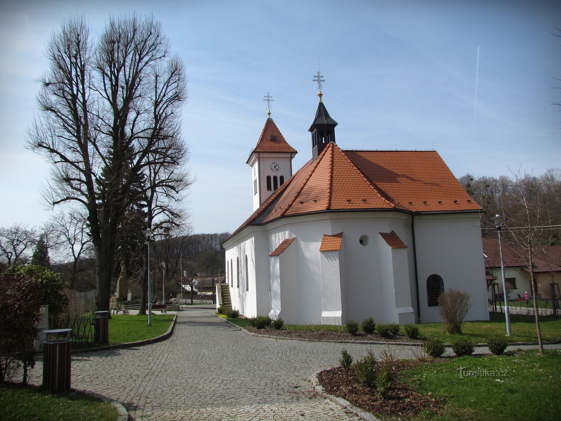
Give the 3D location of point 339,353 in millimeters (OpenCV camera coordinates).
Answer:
(1788, 4310, 12172)

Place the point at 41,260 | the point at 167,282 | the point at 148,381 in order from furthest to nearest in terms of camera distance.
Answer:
the point at 167,282, the point at 41,260, the point at 148,381

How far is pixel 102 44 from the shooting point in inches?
920

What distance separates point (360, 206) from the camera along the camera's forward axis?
64.0 ft

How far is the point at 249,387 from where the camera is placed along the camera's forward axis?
27.8ft

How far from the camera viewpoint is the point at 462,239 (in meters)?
22.6

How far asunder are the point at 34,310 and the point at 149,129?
18.3 m

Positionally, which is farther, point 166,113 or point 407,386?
point 166,113

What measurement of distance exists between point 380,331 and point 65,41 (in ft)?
73.4

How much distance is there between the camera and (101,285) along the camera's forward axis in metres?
22.0

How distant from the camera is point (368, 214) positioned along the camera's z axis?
19656mm

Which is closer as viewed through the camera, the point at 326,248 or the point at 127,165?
the point at 326,248

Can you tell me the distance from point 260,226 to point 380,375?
1661 cm

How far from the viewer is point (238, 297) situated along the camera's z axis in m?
29.9

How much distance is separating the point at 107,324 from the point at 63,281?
469cm

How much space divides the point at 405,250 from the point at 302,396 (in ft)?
40.9

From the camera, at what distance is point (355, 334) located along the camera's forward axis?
15125 millimetres

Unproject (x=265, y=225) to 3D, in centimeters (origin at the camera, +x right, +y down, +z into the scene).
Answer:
(-85, 89, 2320)

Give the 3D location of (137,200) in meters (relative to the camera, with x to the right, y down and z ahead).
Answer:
(-8.40, -0.58, 23.70)

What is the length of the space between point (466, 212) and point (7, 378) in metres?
21.6

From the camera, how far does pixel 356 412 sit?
6660 mm

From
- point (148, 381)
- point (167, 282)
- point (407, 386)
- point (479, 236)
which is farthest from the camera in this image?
point (167, 282)

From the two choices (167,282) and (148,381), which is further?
(167,282)
